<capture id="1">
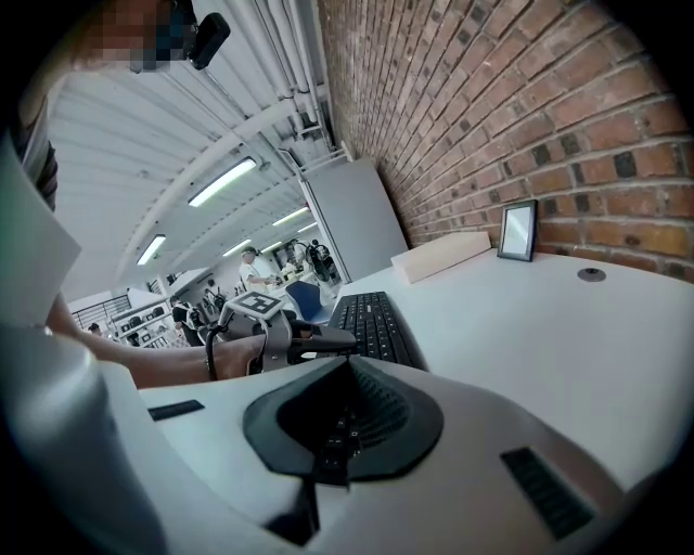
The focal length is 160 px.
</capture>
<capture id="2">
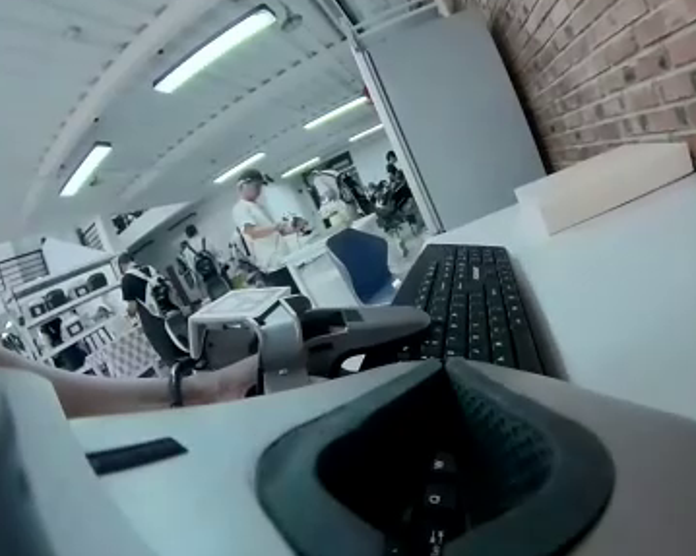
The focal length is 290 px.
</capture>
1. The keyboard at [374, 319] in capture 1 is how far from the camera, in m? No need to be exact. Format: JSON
{"result_m": 0.3}
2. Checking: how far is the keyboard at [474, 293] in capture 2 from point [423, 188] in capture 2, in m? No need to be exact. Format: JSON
{"result_m": 0.9}
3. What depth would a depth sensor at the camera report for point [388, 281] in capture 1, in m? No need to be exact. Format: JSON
{"result_m": 0.6}
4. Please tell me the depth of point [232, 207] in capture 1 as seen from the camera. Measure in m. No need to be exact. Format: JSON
{"result_m": 3.2}
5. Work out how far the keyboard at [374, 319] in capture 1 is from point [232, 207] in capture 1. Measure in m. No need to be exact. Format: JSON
{"result_m": 4.4}
